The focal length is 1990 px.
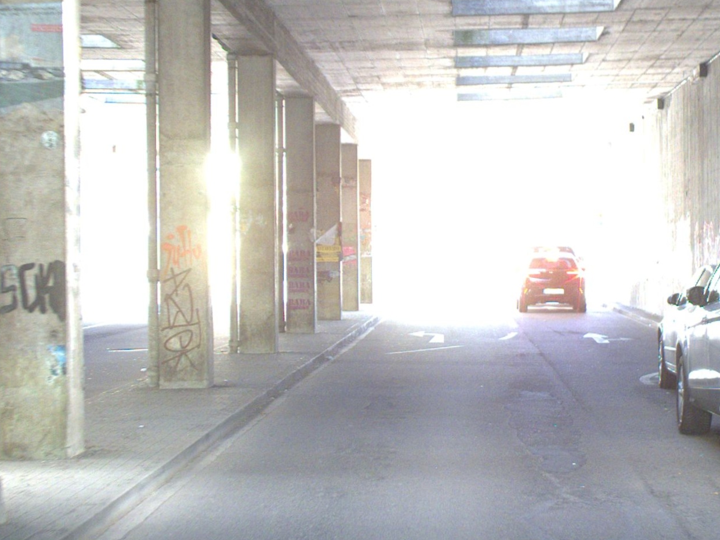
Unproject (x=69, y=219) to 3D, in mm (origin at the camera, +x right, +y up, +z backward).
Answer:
(-1931, 334, -13292)

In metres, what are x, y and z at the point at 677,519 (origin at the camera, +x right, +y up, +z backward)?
(1.85, -1.44, -11.50)

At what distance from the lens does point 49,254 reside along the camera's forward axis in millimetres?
13302

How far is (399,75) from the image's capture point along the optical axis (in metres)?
36.8

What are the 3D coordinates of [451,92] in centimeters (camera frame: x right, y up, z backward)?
(191, 368, -4139)

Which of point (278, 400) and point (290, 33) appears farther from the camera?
point (290, 33)

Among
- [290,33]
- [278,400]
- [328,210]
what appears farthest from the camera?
[328,210]

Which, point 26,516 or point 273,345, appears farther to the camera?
point 273,345

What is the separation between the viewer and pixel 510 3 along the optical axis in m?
28.5

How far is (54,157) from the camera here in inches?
523

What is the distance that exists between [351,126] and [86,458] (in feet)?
93.9

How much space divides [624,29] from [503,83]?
9465 mm

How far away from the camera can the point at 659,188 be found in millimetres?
50796

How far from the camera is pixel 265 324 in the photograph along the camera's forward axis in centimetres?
2750

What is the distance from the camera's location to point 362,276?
48678 millimetres

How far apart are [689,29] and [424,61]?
5.55 meters

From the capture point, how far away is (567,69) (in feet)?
119

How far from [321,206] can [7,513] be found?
2474cm

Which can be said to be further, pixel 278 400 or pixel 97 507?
pixel 278 400

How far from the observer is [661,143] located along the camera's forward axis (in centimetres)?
5071

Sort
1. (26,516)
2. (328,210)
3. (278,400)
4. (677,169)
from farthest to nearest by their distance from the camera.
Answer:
(677,169) > (328,210) > (278,400) > (26,516)

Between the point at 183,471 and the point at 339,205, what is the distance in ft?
93.7

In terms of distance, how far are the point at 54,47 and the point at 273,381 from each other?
350 inches
